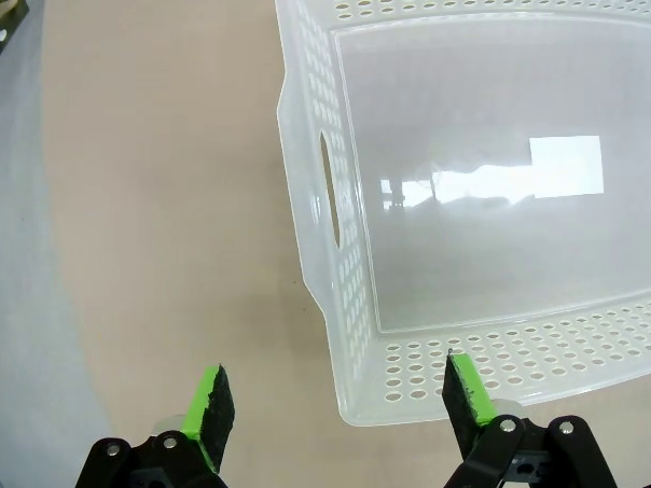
What is the Euclidean distance between the spot at pixel (262, 371) and the basket @ (466, 266)? A rough figure will do. -> 15 centimeters
Camera-to-basket @ (466, 266) range? A rough figure will do. -> 22 centimeters
What is the distance between the spot at pixel (178, 265) and the spot at pixel (475, 106), measured point to point? A rough figure will do. -> 21 centimeters
please estimate depth for the spot at pixel (224, 205)
A rough figure will do. -> 24 centimeters
between the spot at pixel (262, 371) and the spot at pixel (416, 126) which is further from camera -> the spot at pixel (262, 371)
What's the depth to the spot at pixel (611, 421)? A rough figure will do. -> 22 centimeters
